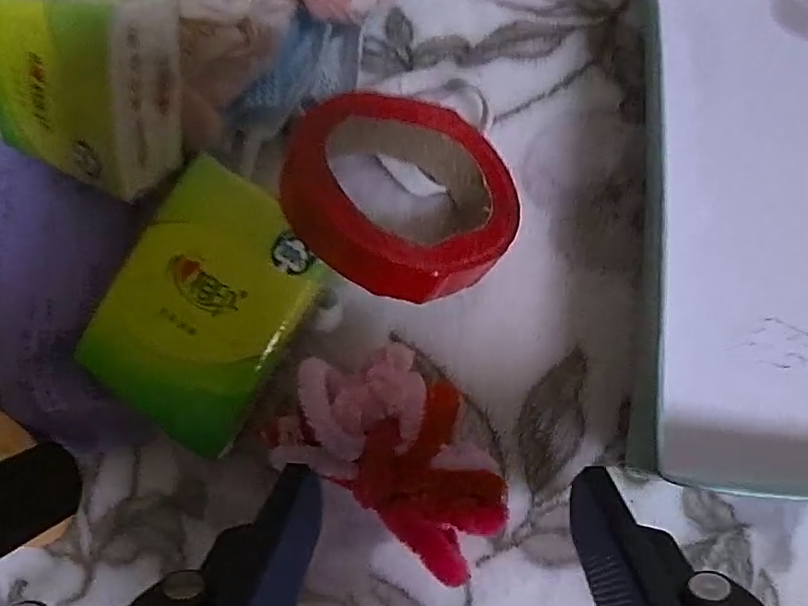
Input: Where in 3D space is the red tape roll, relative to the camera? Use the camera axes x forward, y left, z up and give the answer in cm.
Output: 12.8, 2.0, 4.8
